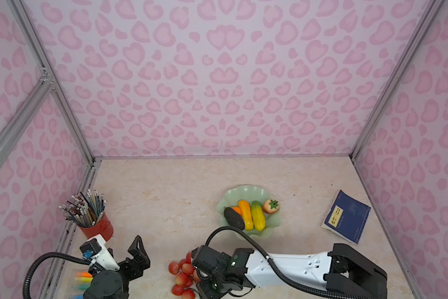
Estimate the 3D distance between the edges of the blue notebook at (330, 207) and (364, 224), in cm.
12.9
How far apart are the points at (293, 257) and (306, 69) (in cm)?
70.9
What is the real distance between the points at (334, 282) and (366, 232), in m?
0.645
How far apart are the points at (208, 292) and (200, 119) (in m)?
0.671
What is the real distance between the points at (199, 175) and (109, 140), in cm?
42.1
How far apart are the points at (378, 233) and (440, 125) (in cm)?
40.1
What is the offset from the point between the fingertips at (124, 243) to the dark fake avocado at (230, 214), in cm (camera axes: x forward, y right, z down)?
23.4, 29.9, -4.6
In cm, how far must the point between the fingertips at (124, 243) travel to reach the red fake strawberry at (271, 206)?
50.4
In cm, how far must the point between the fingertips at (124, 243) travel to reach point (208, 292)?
25.9
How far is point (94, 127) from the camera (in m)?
1.142
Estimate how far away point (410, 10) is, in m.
0.825
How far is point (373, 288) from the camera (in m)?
0.477
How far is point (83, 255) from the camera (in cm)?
58.2
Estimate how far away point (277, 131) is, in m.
1.174
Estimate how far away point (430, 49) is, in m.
0.852
